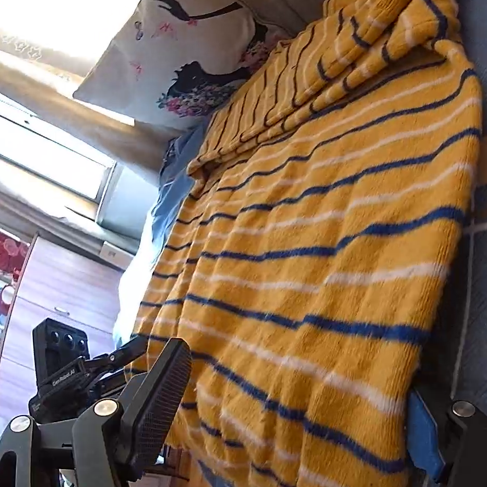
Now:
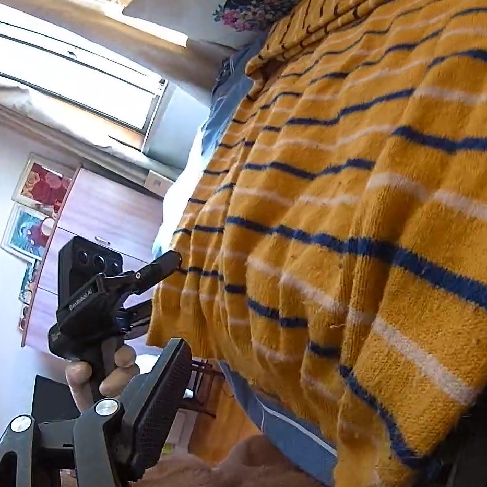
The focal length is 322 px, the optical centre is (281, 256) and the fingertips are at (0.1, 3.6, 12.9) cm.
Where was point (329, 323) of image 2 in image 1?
[256, 453]
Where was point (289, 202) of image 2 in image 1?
[226, 337]
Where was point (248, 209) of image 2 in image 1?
[193, 342]
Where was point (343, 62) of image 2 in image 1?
[269, 191]
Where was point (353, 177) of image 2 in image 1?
[272, 333]
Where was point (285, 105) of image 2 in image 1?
[220, 229]
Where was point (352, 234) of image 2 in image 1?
[271, 396]
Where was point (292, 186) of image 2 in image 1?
[227, 322]
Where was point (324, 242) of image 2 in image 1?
[250, 391]
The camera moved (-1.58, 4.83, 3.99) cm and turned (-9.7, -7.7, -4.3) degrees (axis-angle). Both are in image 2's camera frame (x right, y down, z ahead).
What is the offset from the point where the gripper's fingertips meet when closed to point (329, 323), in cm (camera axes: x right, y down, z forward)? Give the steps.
In image 1: (256, 453)
Lens distortion: too large to triangulate
Depth by eye ≈ 11.6 cm
Right of the camera = (x − centre x) × depth / focal length = (329 − 281) × 11.6 / 322 = 1.7 cm
Down from the camera = (y − centre y) × depth / focal length = (323 − 256) × 11.6 / 322 = 2.4 cm
Offset = (right, down, depth) − fingertips = (1.7, 2.4, 11.6) − (0.1, 3.6, 12.9) = (1.6, -1.2, -1.3) cm
Between the fingers? maybe
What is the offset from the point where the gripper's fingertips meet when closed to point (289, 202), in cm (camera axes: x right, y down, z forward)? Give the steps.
In image 1: (226, 337)
Lens distortion: small
Corrected for the turn = (226, 337) rotated by (9.7, 7.7, 4.3) degrees = (267, 278)
Disparity in y = 278 − 202 = 76 px
Pixels from centre = 278 − 256 = 22 px
Depth = (focal length × move down − pixels from centre × move ahead) / disparity = (322 × 4.83 − 22 × 3.99) / 76 = (1555.26 − 87.78) / 76 = 1467.48 / 76 = 19.3 cm
Right of the camera = (x − centre x) × depth / focal length = (289 − 281) × 19.3 / 322 = 0.5 cm
Down from the camera = (y − centre y) × depth / focal length = (202 − 256) × 19.3 / 322 = -3.2 cm
Offset = (right, down, depth) − fingertips = (0.5, -3.2, 19.3) − (0.1, 3.6, 12.9) = (0.4, -6.8, 6.4) cm
Between the fingers? no
